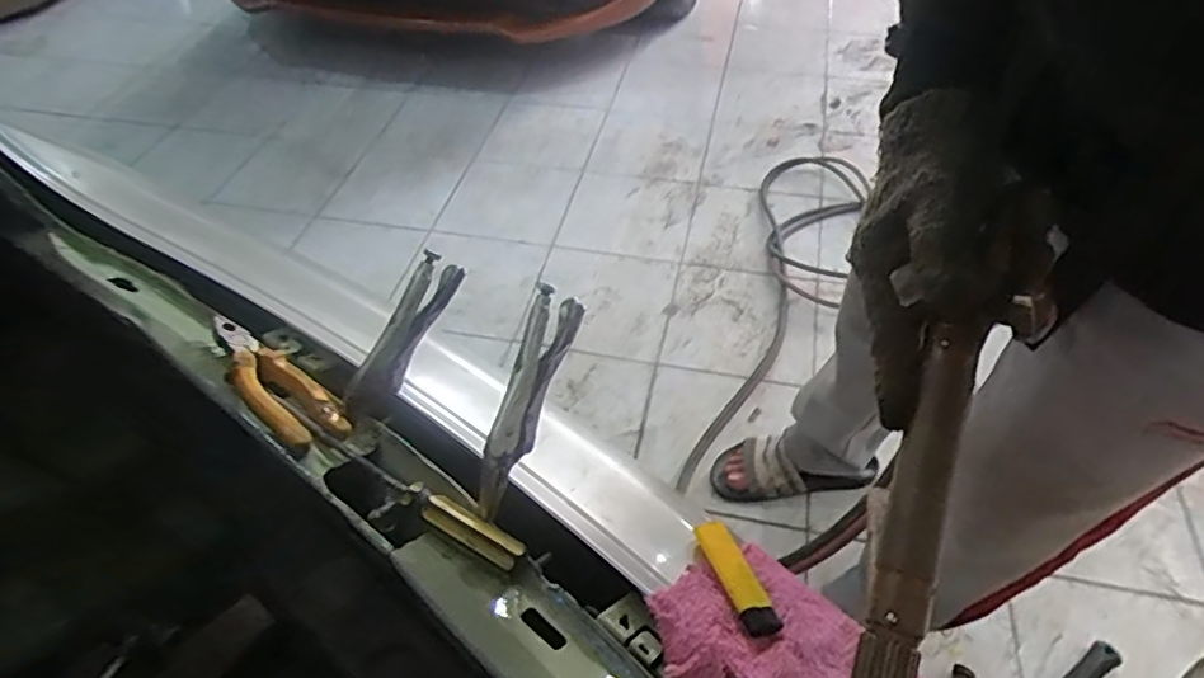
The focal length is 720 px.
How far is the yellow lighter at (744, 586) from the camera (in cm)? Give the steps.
Edge pixels: (706, 521), (770, 636)
Actual span across the line of sight ~ 8.3 cm
Apparent span = sqrt((770 - 706)**2 + (636 - 521)**2) = 132 px
Distance from the camera = focal length * actual span / apparent span = 720 * 8.3 / 132 = 45.3 cm
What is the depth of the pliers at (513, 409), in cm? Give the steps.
Edge pixels: (584, 306), (462, 547)
Actual span across the line of sight ~ 16.7 cm
Apparent span = sqrt((584 - 462)**2 + (547 - 306)**2) = 270 px
Distance from the camera = focal length * actual span / apparent span = 720 * 16.7 / 270 = 44.5 cm
